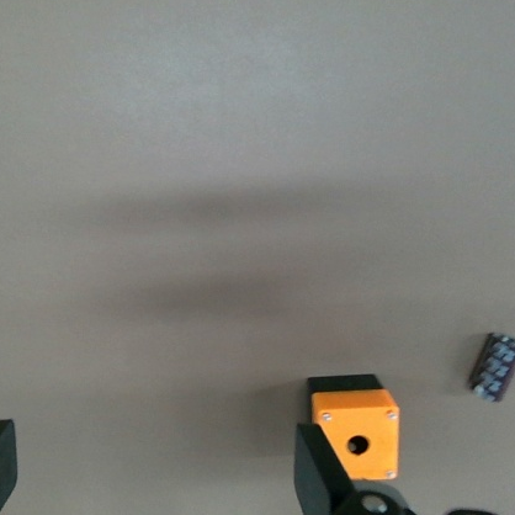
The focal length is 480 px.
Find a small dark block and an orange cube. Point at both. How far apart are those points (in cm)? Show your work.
Small dark block: pixel (499, 366), depth ≈ 45.7 cm
Orange cube: pixel (356, 431), depth ≈ 44.1 cm
Difference across the image ≈ 15.5 cm
Depth difference = 45.7 - 44.1 = 1.6 cm
Distance = sqrt(difference across the image^2 + depth difference^2) = sqrt(15.5^2 + 1.6^2) = 15.6 cm
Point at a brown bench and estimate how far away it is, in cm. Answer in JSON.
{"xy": [163, 88], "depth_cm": 43.1}
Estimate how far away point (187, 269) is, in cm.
47.4
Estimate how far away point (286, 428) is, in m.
0.514
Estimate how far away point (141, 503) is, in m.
0.550
